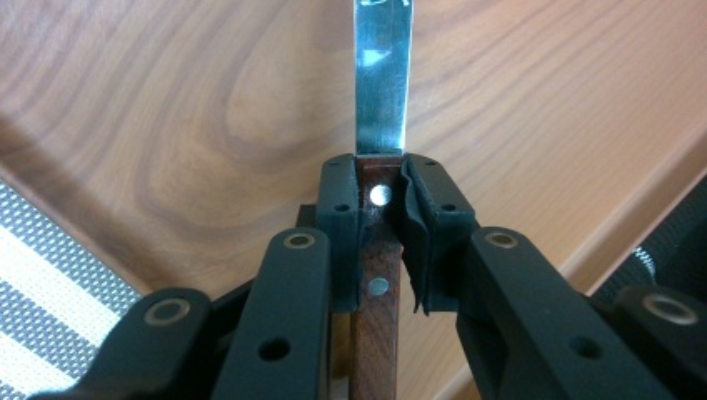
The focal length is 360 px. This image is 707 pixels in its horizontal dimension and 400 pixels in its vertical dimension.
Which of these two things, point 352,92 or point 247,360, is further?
point 352,92

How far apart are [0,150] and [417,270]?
0.112 m

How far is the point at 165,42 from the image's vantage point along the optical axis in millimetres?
104

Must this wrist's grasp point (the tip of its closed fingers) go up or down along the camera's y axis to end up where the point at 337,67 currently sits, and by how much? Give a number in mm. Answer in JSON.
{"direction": "up", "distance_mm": 46}

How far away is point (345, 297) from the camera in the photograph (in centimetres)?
8.3

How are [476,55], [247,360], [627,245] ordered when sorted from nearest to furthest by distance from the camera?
[247,360]
[476,55]
[627,245]

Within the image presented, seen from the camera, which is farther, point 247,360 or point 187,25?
point 187,25

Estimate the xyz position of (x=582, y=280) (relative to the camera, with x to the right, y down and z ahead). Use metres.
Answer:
(0.103, 0.036, 0.161)

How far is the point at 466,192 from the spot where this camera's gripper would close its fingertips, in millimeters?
47

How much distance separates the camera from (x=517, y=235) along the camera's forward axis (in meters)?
0.077

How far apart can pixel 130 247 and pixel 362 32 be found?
91mm

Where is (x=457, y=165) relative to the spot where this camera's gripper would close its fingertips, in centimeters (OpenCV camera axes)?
(3.0, -1.5, 2.8)

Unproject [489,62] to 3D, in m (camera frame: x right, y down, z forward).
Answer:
(0.052, -0.053, 0.137)

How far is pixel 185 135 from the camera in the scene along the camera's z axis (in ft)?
0.358

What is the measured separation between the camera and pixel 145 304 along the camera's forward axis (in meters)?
0.061

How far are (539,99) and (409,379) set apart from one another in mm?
127

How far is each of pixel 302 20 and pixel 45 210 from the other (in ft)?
0.305

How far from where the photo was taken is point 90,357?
112 mm

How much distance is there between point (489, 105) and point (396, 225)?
7.4 centimetres

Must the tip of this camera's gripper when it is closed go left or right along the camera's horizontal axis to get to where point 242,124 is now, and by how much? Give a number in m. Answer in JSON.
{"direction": "left", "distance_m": 0.045}

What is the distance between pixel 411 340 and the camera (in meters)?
0.146

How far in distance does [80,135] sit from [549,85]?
16.6cm

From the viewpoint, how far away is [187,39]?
0.105m

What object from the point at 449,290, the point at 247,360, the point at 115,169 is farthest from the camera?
the point at 115,169

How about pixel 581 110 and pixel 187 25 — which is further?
pixel 581 110

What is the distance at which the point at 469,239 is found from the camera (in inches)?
3.02

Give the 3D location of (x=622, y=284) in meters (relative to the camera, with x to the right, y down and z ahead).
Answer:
(0.141, 0.044, 0.188)
